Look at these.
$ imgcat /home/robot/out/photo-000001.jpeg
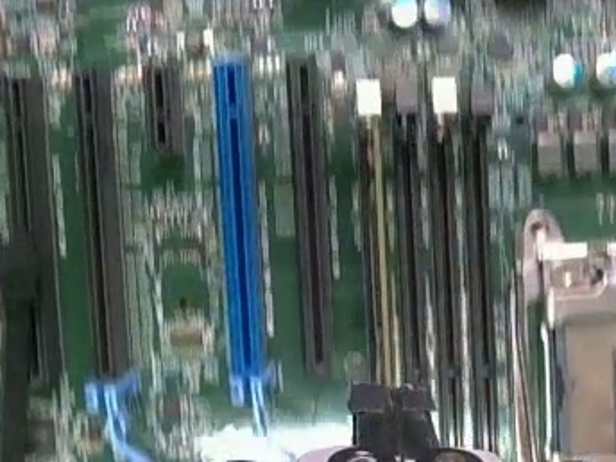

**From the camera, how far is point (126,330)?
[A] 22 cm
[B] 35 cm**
A

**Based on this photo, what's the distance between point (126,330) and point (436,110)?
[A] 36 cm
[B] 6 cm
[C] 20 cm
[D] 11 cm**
D

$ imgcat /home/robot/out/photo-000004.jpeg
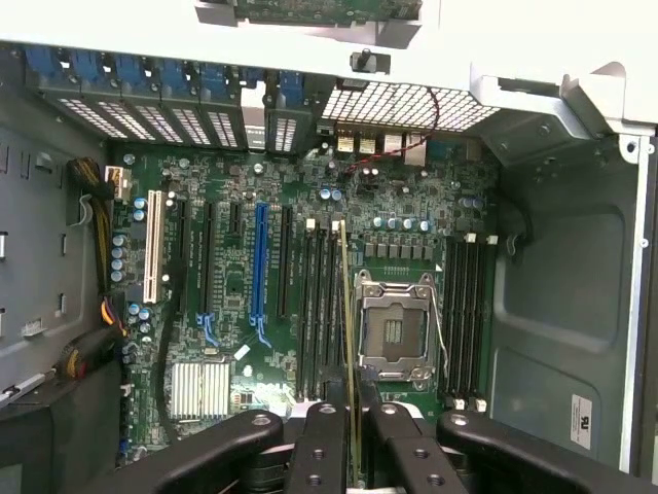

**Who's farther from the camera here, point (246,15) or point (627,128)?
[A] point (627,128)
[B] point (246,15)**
B

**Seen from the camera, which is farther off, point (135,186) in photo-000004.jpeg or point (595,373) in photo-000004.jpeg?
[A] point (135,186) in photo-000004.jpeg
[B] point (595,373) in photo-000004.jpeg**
A

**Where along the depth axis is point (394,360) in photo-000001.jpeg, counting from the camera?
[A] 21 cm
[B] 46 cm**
A

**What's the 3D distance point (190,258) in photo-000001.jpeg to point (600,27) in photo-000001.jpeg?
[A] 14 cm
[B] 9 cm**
A

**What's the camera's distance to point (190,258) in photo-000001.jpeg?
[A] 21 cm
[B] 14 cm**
A

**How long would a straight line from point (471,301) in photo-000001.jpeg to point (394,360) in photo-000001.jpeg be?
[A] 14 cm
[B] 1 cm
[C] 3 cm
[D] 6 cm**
C

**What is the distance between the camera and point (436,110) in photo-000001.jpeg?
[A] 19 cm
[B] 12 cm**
A

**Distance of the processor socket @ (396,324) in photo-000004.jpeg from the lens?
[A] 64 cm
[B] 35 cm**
B

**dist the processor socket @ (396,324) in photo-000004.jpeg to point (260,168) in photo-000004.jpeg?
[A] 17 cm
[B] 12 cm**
A

